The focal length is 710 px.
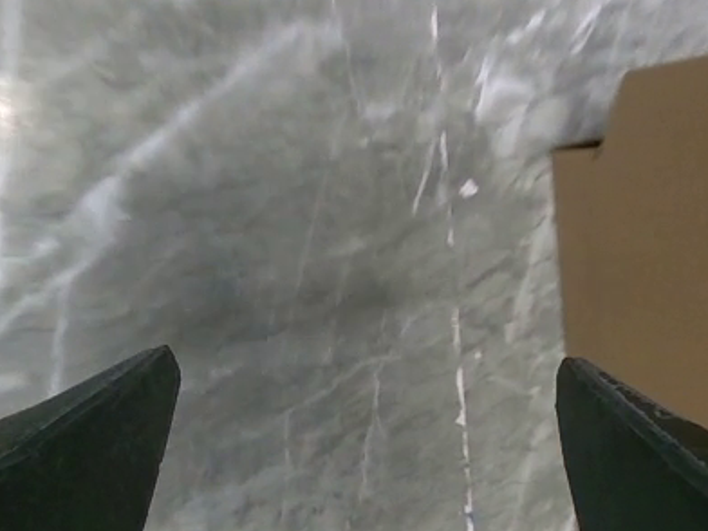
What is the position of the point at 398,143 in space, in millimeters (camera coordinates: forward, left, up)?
(238, -15, 41)

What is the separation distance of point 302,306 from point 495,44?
4.47 inches

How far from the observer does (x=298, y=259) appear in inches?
9.07

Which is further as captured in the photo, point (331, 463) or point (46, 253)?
point (331, 463)

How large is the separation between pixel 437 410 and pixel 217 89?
13.4cm

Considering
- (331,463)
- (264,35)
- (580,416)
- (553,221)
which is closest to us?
(580,416)

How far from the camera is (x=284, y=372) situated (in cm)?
23.4

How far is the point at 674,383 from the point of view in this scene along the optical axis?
21.7 centimetres

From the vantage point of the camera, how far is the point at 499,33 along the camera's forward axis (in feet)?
0.812

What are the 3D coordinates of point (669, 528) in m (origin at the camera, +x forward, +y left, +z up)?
(0.086, -0.040, -0.033)

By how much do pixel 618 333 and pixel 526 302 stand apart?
0.037m

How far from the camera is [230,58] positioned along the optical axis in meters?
0.215

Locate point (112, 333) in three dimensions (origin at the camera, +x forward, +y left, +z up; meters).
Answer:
(0.212, 0.071, -0.020)

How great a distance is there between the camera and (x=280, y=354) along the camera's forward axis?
0.762 feet

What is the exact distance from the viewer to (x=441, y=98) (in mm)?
242

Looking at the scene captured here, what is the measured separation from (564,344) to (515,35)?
118 millimetres

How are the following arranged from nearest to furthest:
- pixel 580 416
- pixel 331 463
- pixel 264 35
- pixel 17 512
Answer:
pixel 17 512 < pixel 580 416 < pixel 264 35 < pixel 331 463

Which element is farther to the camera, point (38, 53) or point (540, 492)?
point (540, 492)

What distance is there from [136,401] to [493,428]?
0.170 m

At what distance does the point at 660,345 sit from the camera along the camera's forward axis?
0.221 m

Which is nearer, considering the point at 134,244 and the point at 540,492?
the point at 134,244

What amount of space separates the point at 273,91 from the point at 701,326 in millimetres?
147

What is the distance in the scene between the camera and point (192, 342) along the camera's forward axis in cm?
22.1
